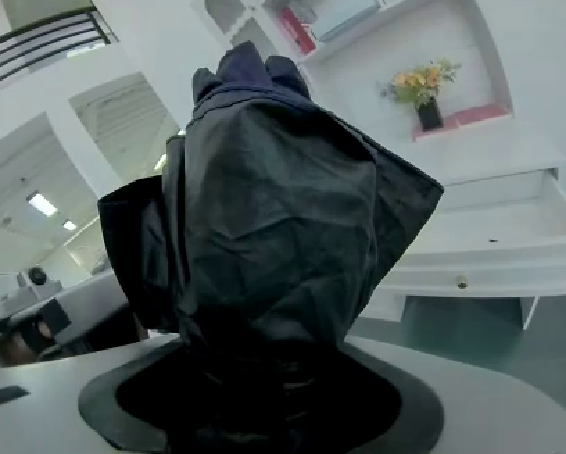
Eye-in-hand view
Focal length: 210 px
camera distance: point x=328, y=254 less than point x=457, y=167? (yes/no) yes
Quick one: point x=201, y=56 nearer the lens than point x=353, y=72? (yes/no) no
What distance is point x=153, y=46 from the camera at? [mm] around 1226 millimetres
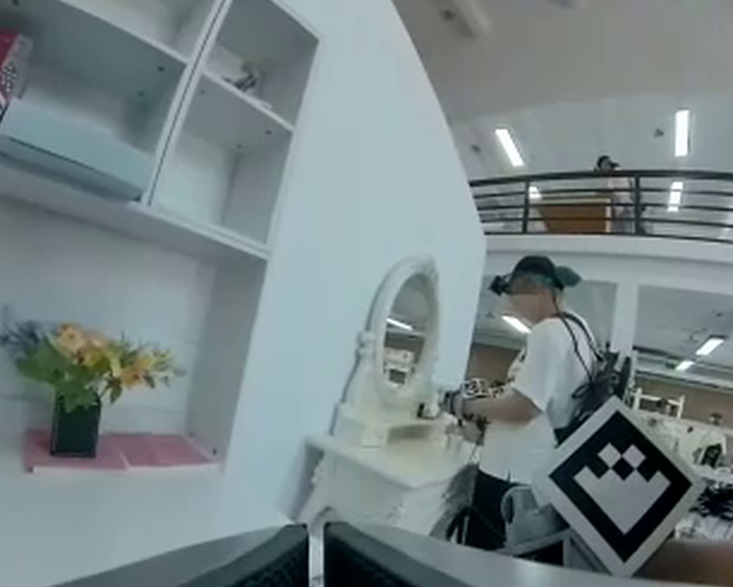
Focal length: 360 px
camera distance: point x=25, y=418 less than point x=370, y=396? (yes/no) yes
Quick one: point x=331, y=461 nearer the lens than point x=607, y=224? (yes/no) yes
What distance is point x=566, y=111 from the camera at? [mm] around 4982 millimetres
